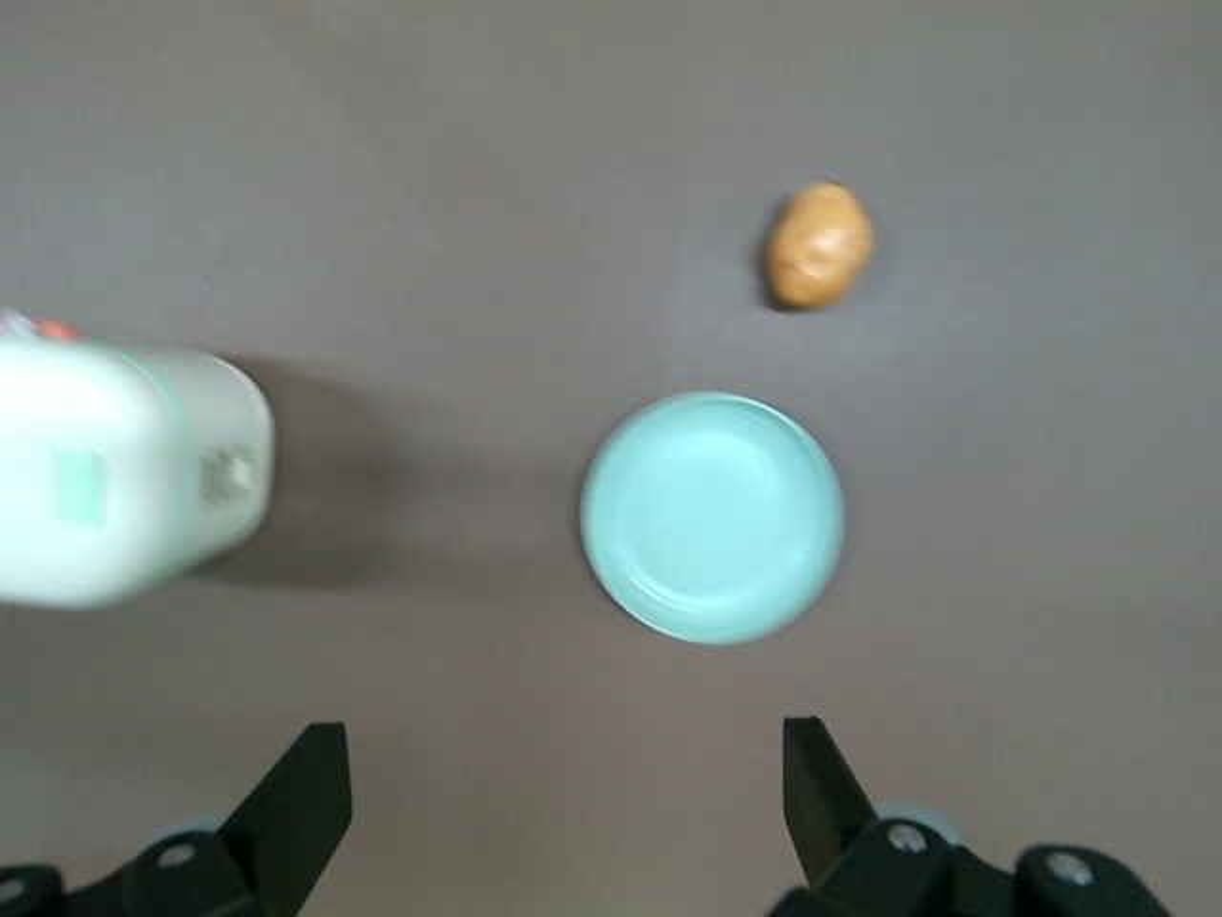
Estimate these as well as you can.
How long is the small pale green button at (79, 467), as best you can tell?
Approximately 4.6 cm

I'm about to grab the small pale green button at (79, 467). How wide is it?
Approximately 2.7 cm

